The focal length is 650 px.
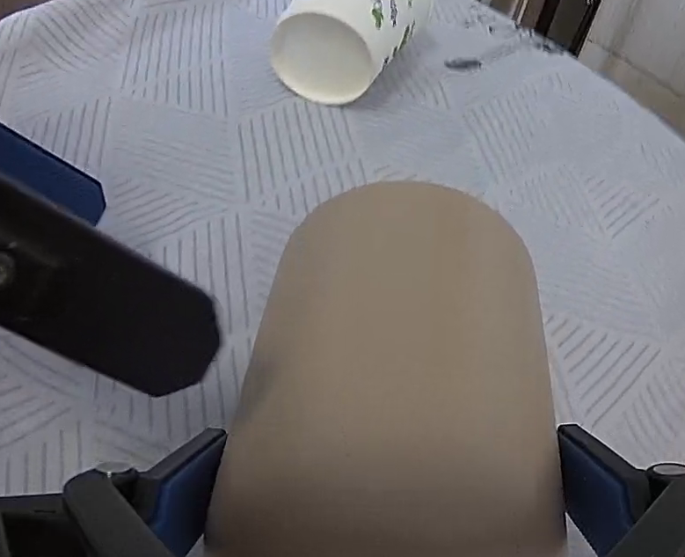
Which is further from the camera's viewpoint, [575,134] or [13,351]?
[575,134]

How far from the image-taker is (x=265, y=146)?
0.28 m

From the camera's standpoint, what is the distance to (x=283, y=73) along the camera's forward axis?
305 millimetres

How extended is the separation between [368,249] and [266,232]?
115 millimetres

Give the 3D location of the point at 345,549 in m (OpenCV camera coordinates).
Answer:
(0.000, 0.041, 0.094)

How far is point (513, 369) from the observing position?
121 millimetres

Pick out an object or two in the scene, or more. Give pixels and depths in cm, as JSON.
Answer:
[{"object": "plain tan paper cup", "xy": [398, 383], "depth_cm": 11.2}]

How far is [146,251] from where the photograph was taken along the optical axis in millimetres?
231

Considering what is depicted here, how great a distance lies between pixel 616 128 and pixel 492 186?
0.12m

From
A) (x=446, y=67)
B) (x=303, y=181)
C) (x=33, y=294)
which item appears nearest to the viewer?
(x=33, y=294)

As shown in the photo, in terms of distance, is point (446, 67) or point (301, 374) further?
point (446, 67)

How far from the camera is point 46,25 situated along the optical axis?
290 mm

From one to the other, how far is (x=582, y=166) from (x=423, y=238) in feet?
0.69

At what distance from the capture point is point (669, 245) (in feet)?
0.94

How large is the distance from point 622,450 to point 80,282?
190 mm

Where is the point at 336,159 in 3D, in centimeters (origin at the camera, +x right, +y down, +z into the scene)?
(-0.3, -5.2, 28.2)

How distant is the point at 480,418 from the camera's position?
109 millimetres

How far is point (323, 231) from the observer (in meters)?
0.15
